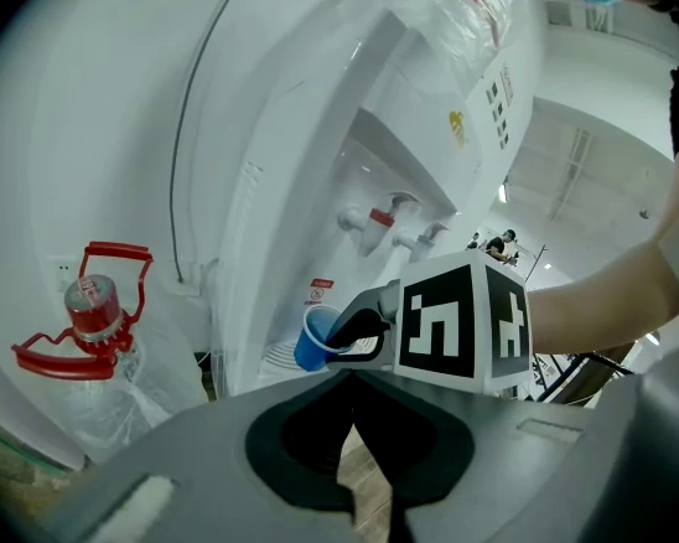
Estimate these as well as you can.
point (390, 242) distance to camera	272 mm
true distance point (418, 119) to point (390, 242)	165 mm
point (181, 339) to point (430, 278) straight line	377 mm
point (181, 339) depth from viewpoint	258 mm
point (501, 220) observed depth	3900 mm
point (201, 175) z-depth	269 mm
nearest pick (point (430, 278), point (418, 119))	point (430, 278)
true distance point (201, 175) to point (321, 172)	283 mm
